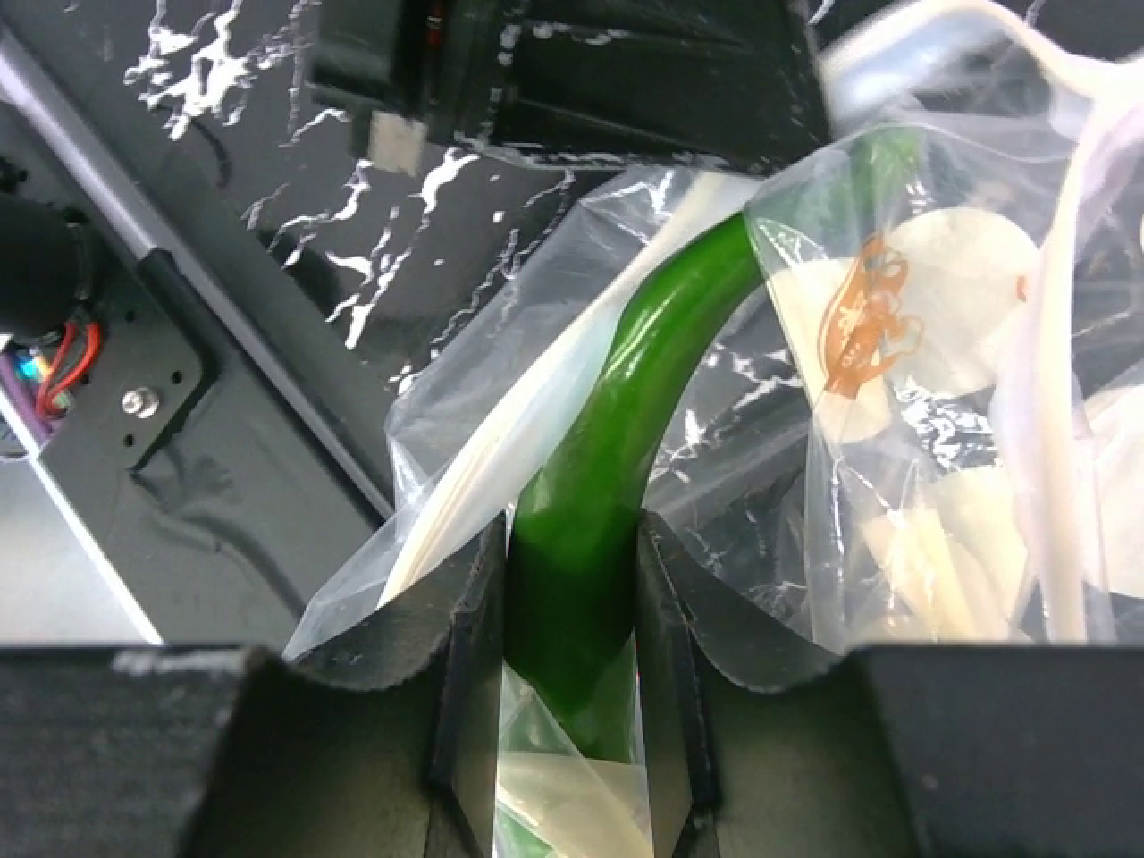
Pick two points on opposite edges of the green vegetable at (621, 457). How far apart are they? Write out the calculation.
True span ≈ 8.9 cm
Opposite edges: (550, 708), (679, 254)
Apparent span = sqrt((679 - 550)^2 + (708 - 254)^2) = 472 px
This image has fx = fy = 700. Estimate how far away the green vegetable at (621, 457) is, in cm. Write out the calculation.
Depth = focal length * true span / apparent span = 700 * 8.9 / 472 = 13.2 cm
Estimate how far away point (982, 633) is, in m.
0.195
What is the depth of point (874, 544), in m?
0.189
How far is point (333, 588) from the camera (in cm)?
28.8
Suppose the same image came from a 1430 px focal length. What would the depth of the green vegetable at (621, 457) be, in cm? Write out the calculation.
Depth = focal length * true span / apparent span = 1430 * 8.9 / 472 = 27.0 cm
